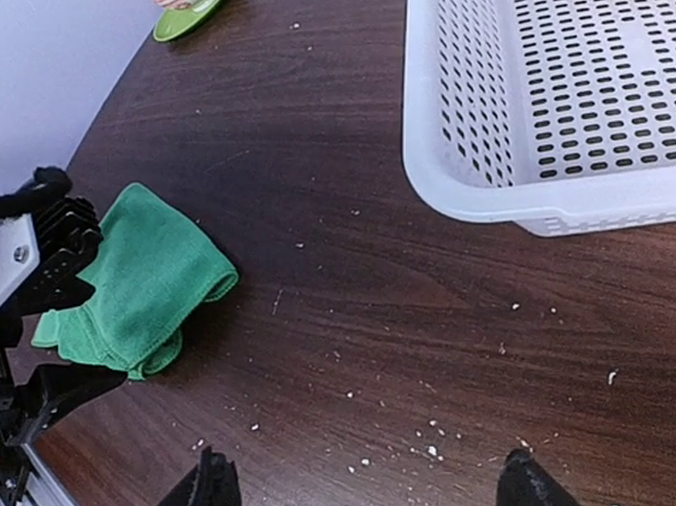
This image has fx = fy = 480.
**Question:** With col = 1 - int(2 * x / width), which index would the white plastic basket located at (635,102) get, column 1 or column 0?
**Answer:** Column 0

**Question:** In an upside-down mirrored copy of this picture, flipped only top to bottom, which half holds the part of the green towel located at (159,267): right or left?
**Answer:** Left

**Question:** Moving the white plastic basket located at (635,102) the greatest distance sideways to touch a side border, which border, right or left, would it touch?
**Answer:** Left

